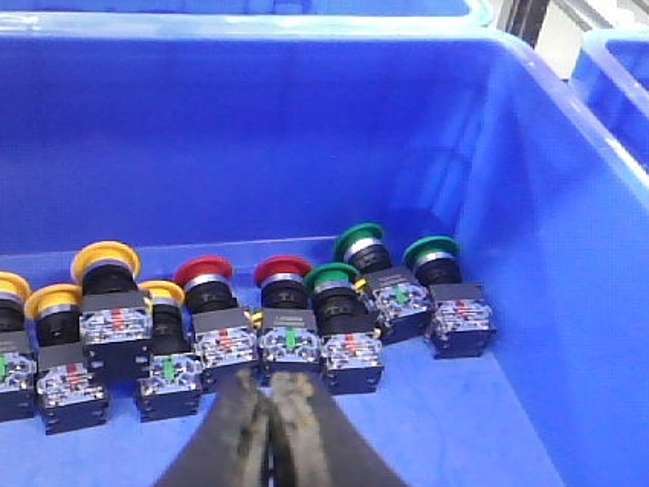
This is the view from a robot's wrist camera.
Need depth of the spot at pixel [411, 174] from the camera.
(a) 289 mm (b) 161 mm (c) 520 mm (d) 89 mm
(c) 520 mm
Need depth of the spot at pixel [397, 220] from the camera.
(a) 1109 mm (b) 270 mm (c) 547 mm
(c) 547 mm
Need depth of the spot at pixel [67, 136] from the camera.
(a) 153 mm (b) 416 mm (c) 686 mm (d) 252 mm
(b) 416 mm
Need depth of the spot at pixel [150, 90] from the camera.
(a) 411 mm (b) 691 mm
(a) 411 mm
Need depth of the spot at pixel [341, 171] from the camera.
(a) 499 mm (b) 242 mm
(a) 499 mm
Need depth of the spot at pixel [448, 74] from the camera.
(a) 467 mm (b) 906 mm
(a) 467 mm
